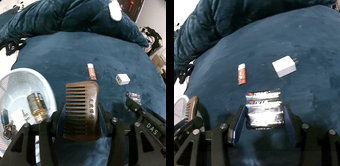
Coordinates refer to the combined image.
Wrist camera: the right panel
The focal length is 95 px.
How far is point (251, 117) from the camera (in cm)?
11.3
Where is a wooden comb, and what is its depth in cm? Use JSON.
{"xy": [192, 109], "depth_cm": 11.9}
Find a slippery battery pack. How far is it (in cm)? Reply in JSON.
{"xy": [264, 109], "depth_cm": 11.3}
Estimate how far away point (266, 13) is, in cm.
46.6
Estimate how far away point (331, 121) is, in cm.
12.9
